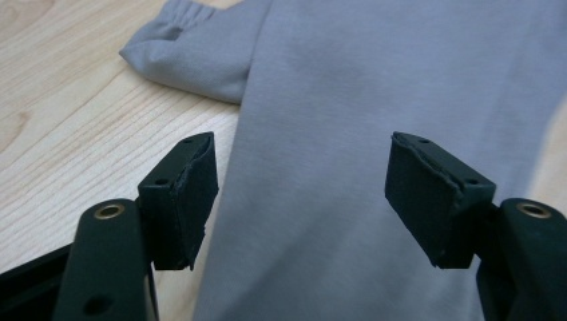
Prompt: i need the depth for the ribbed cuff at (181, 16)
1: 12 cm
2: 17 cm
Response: 2

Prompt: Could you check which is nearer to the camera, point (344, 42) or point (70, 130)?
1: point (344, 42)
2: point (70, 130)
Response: 2

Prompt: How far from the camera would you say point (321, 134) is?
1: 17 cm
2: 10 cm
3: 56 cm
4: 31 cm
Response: 1

